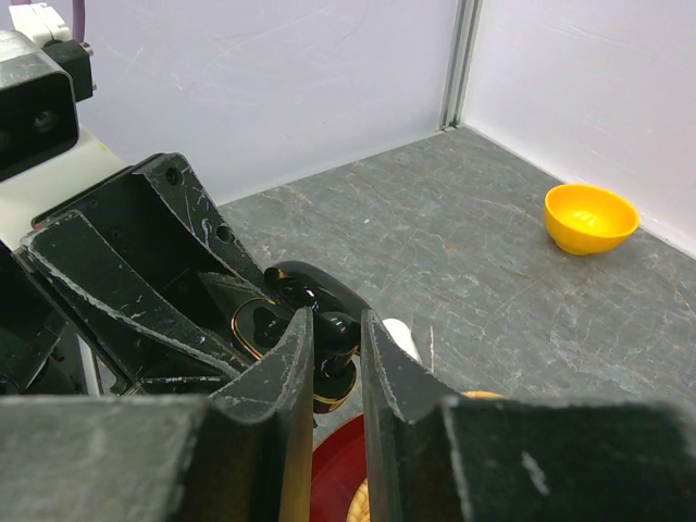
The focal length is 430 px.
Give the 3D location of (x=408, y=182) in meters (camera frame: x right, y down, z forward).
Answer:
(0.101, -0.130, 0.691)

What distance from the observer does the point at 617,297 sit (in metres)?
0.509

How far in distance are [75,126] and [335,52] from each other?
0.592 m

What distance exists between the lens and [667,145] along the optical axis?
570 mm

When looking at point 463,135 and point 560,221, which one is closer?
point 560,221

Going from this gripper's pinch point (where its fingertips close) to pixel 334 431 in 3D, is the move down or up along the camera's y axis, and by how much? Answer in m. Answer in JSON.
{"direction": "down", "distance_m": 0.126}

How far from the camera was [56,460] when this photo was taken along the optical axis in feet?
0.102

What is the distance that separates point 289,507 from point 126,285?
0.123 m

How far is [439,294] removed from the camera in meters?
0.515

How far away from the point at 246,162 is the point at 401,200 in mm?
270

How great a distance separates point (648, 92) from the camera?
56.7 centimetres

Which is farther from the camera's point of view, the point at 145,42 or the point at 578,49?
the point at 578,49

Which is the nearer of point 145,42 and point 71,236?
point 71,236

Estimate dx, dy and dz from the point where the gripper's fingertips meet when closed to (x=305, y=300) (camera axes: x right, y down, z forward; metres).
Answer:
(-0.014, -0.005, 0.019)

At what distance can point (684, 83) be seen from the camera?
52.9cm

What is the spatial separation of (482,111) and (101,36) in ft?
2.109

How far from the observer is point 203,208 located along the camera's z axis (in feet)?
0.619

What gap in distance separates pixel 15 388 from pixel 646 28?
30.73 inches

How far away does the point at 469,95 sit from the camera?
32.83 inches

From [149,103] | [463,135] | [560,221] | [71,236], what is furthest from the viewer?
[463,135]

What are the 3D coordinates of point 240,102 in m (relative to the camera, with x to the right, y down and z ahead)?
(-0.161, -0.244, 0.649)

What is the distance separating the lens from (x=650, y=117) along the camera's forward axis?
0.575m

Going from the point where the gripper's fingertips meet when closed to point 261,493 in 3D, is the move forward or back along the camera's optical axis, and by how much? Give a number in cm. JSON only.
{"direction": "back", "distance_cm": 9.5}

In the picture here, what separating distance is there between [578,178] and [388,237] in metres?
0.353

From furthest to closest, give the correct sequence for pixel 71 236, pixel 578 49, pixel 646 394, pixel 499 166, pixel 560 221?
1. pixel 499 166
2. pixel 578 49
3. pixel 560 221
4. pixel 646 394
5. pixel 71 236

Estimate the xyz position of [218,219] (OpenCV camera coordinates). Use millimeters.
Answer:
(-58, -19, 191)

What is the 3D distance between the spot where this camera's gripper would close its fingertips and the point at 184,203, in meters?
0.089
